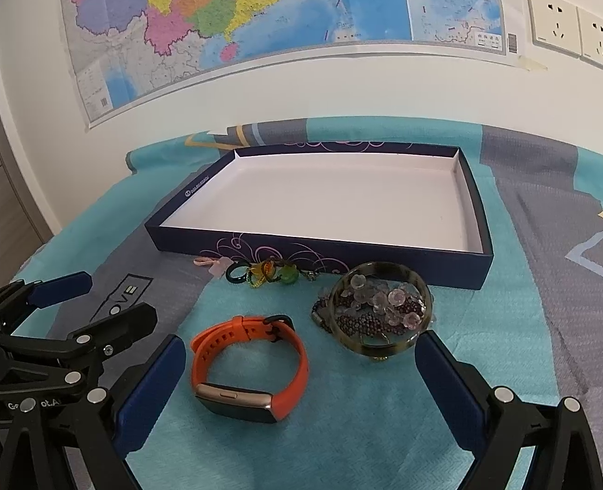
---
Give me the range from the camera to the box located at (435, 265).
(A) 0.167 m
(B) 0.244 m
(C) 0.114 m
A
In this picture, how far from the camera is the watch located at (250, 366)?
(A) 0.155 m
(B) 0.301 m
A
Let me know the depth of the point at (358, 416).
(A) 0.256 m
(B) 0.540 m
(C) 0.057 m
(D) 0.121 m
D
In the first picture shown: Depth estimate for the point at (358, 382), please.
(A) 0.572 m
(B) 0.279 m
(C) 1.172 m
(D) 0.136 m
D
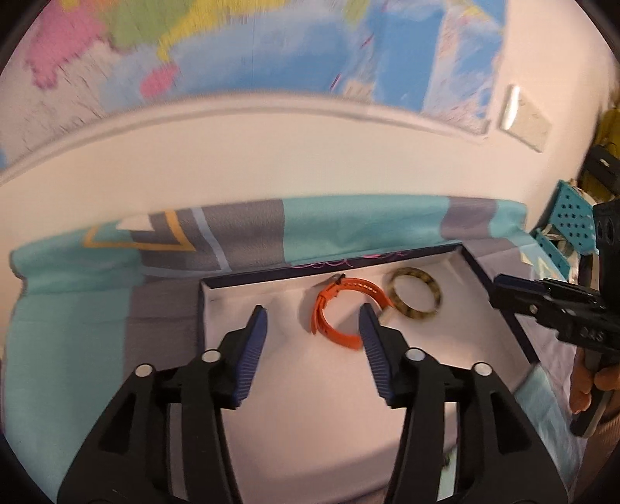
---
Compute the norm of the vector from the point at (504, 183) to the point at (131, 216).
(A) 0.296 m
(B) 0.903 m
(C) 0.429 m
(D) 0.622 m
D
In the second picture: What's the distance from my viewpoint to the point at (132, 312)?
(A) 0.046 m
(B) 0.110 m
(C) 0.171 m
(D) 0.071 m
C
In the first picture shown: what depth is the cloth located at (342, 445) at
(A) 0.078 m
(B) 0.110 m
B
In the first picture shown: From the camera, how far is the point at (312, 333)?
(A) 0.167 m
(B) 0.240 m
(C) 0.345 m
A
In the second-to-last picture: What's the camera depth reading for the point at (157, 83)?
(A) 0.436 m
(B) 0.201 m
A
